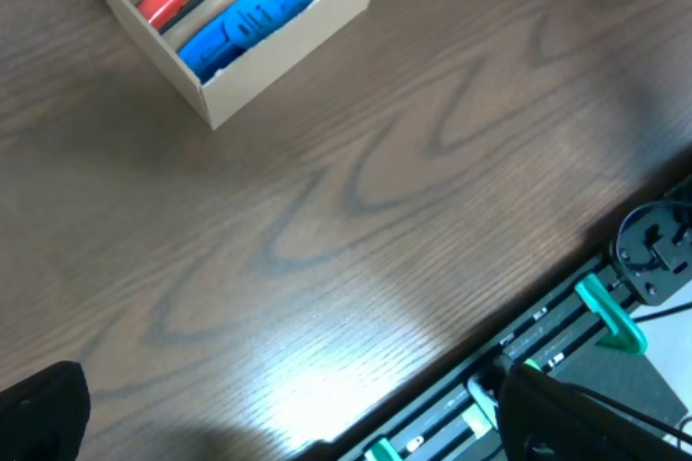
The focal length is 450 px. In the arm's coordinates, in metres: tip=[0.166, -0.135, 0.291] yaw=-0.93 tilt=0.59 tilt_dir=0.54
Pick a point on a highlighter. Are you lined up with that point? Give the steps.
Highlighter: at (198, 54)
Where the gripper would land: (263, 311)
Gap right in the picture ≈ -0.062 m
Gap up in the picture ≈ 0.223 m
Picture right, in the arm's axes = (cos(yaw), sin(yaw)) = (cos(-0.93), sin(-0.93)) = (0.598, -0.802)
Picture up, in the arm's axes = (-sin(yaw), cos(yaw)) = (0.802, 0.598)
Move = gap right × picture right + gap up × picture up = -0.062 × (0.598, -0.802) + 0.223 × (0.802, 0.598) = (0.142, 0.183) m
Target = tip + move = (0.166, -0.135) + (0.142, 0.183) = (0.308, 0.048) m
Length of the move = √(0.142² + 0.183²) = 0.232 m
Lined up (within 0.02 m)? 0.232 ≥ 0.02, so no
